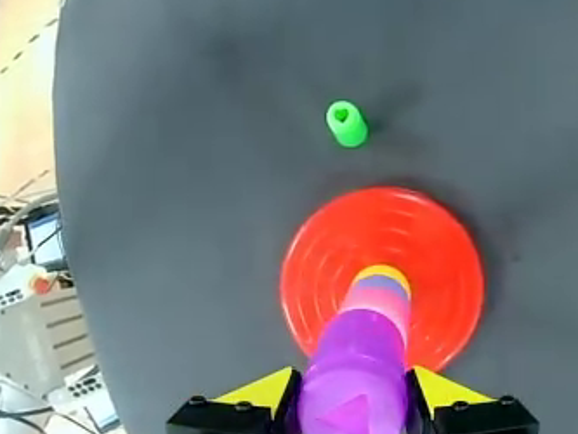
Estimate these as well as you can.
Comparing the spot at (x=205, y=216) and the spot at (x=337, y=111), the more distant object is the spot at (x=205, y=216).
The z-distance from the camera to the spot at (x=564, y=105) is 25.1 centimetres.
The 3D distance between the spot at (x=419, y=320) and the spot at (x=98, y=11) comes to 57.1 centimetres.
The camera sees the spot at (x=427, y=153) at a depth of 29.2 centimetres.
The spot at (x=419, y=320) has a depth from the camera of 26.9 centimetres.
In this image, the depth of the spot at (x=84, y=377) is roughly 53.4 centimetres.
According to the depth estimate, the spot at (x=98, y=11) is 42.4 centimetres from the camera.
